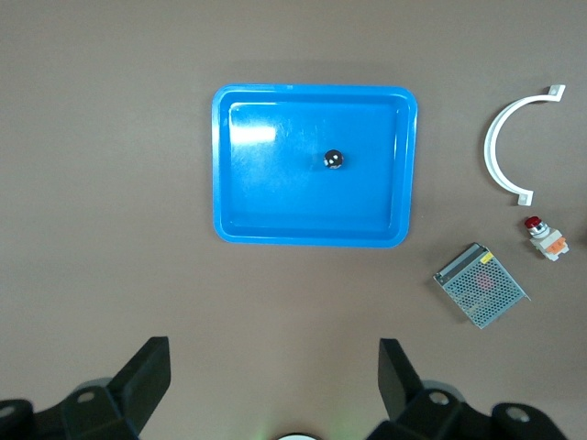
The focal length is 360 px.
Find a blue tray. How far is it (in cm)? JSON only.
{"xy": [266, 211], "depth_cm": 63.1}
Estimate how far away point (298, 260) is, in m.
0.646
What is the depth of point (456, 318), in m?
0.655
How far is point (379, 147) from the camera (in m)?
0.606
